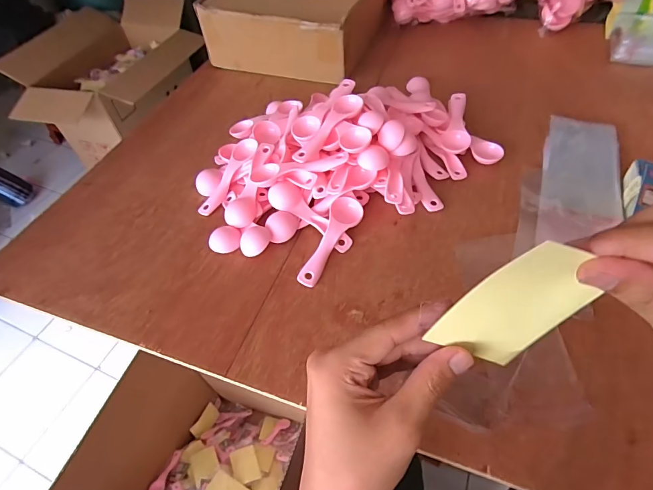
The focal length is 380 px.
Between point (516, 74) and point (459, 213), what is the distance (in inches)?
12.99

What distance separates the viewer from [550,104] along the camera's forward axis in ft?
1.807

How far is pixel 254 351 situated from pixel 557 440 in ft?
0.838

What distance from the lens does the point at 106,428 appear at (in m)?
0.783

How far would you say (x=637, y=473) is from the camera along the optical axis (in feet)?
0.888

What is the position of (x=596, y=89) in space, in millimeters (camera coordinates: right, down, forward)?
(410, -236, 570)

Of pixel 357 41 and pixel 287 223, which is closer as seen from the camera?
pixel 287 223

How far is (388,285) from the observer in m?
0.391

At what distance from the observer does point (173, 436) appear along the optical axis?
1011 mm

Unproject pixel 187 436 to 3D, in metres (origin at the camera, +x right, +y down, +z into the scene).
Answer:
(-0.408, 0.562, 1.110)

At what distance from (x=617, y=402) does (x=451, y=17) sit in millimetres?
756

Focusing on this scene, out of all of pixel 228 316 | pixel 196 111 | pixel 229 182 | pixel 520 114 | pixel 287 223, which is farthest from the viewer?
pixel 196 111

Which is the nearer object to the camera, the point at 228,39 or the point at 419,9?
the point at 228,39

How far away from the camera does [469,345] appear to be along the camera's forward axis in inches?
8.92

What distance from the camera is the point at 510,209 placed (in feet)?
1.450

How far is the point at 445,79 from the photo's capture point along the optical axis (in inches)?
24.91

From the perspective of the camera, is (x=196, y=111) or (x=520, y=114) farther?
(x=196, y=111)

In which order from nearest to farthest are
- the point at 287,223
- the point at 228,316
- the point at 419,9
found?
the point at 228,316
the point at 287,223
the point at 419,9

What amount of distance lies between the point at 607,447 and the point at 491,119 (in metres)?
0.432

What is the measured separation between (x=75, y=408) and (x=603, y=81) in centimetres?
179.3

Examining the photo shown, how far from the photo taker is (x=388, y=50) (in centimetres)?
70.6

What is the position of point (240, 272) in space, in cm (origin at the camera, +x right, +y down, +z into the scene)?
(-9.4, 3.0, 41.0)

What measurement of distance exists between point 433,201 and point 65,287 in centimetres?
42.5
